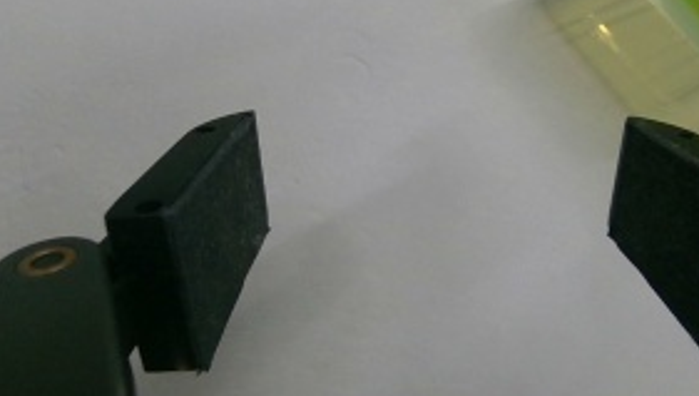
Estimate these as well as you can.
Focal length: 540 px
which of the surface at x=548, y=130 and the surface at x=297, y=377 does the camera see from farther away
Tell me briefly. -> The surface at x=548, y=130, I'd say.
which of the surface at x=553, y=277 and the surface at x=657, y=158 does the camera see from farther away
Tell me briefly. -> The surface at x=553, y=277, I'd say.
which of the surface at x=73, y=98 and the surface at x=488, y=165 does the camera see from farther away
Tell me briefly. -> The surface at x=488, y=165, I'd say.
